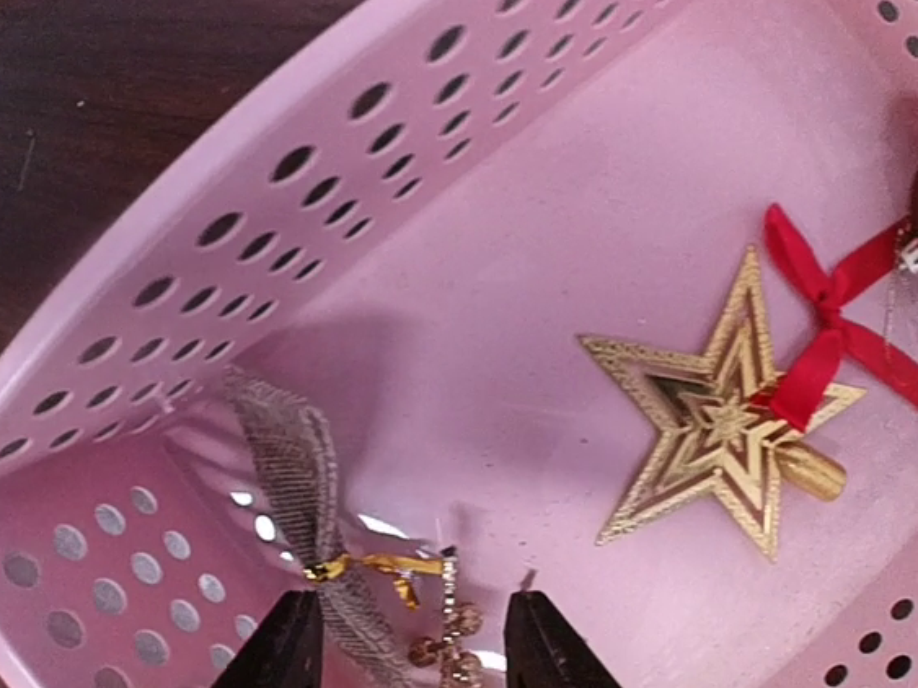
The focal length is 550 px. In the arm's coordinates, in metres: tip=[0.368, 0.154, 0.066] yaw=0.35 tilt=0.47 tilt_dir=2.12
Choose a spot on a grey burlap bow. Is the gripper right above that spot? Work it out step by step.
Grey burlap bow: pixel (302, 494)
Going straight down, the gripper lands at: (432, 535)
Offset right in the image: about -0.033 m
Offset up in the image: about 0.013 m
Image right, in the arm's axes = (cos(yaw), sin(yaw)) = (cos(0.35), sin(0.35)) = (0.939, 0.343)
Image up, in the arm's axes = (-sin(yaw), cos(yaw)) = (-0.343, 0.939)
Move = offset right * image right + offset up * image up = -0.033 * (0.939, 0.343) + 0.013 * (-0.343, 0.939) = (-0.035, 0.001) m
Goal = tip + move = (0.368, 0.154) + (-0.035, 0.001) = (0.333, 0.155) m
Distance to move = sqrt((-0.035)^2 + 0.001^2) = 0.035 m
Lined up (within 0.02 m)? 0.035 >= 0.02, so no
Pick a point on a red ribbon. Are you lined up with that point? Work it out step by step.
Red ribbon: pixel (829, 321)
Going straight down, the gripper lands at: (432, 535)
Offset right in the image: about 0.120 m
Offset up in the image: about 0.055 m
Image right, in the arm's axes = (cos(yaw), sin(yaw)) = (cos(0.35), sin(0.35)) = (0.939, 0.343)
Image up, in the arm's axes = (-sin(yaw), cos(yaw)) = (-0.343, 0.939)
Move = offset right * image right + offset up * image up = 0.120 * (0.939, 0.343) + 0.055 * (-0.343, 0.939) = (0.094, 0.093) m
Goal = tip + move = (0.368, 0.154) + (0.094, 0.093) = (0.462, 0.247) m
Distance to move = sqrt(0.094^2 + 0.093^2) = 0.132 m
Lined up (within 0.02 m)? 0.132 >= 0.02, so no
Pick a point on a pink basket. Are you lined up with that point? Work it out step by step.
Pink basket: pixel (201, 263)
Going straight down, the gripper lands at: (432, 535)
Offset right in the image: about -0.031 m
Offset up in the image: about 0.064 m
Image right, in the arm's axes = (cos(yaw), sin(yaw)) = (cos(0.35), sin(0.35)) = (0.939, 0.343)
Image up, in the arm's axes = (-sin(yaw), cos(yaw)) = (-0.343, 0.939)
Move = offset right * image right + offset up * image up = -0.031 * (0.939, 0.343) + 0.064 * (-0.343, 0.939) = (-0.051, 0.049) m
Goal = tip + move = (0.368, 0.154) + (-0.051, 0.049) = (0.317, 0.203) m
Distance to move = sqrt((-0.051)^2 + 0.049^2) = 0.071 m
Lined up (within 0.02 m)? 0.071 >= 0.02, so no
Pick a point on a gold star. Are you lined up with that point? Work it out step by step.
Gold star: pixel (716, 411)
Going straight down, the gripper lands at: (432, 535)
Offset right in the image: about 0.079 m
Offset up in the image: about 0.031 m
Image right, in the arm's axes = (cos(yaw), sin(yaw)) = (cos(0.35), sin(0.35)) = (0.939, 0.343)
Image up, in the arm's axes = (-sin(yaw), cos(yaw)) = (-0.343, 0.939)
Move = offset right * image right + offset up * image up = 0.079 * (0.939, 0.343) + 0.031 * (-0.343, 0.939) = (0.064, 0.056) m
Goal = tip + move = (0.368, 0.154) + (0.064, 0.056) = (0.432, 0.210) m
Distance to move = sqrt(0.064^2 + 0.056^2) = 0.085 m
Lined up (within 0.02 m)? 0.085 >= 0.02, so no
